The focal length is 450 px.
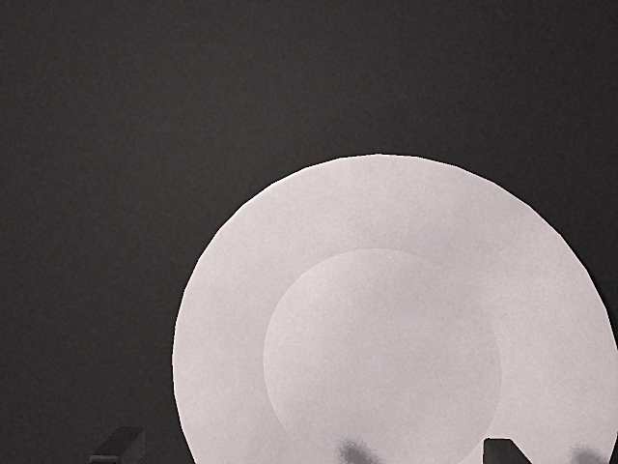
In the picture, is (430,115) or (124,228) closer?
(430,115)

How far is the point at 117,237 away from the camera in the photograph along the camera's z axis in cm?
24.3

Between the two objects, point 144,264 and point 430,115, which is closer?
point 430,115

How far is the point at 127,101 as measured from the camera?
243mm

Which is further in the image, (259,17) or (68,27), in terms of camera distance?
(68,27)

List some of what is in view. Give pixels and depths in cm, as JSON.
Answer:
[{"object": "plate", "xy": [392, 326], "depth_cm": 20.8}]

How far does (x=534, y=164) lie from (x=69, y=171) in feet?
0.78

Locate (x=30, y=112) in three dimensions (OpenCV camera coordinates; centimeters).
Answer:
(-15.8, -6.8, 25.6)

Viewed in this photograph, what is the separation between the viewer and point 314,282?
8.51 inches

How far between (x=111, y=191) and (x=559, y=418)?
240mm

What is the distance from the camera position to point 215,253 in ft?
0.70

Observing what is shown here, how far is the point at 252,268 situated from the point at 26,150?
0.15 metres

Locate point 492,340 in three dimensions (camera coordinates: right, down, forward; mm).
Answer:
(81, 48, 199)

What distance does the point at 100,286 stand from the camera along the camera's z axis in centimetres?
24.5

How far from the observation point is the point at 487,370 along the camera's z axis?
0.20 m

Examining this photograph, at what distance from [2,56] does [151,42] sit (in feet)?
0.31

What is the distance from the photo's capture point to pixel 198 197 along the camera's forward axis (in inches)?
9.20

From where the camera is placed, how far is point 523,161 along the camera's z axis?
20.1 cm
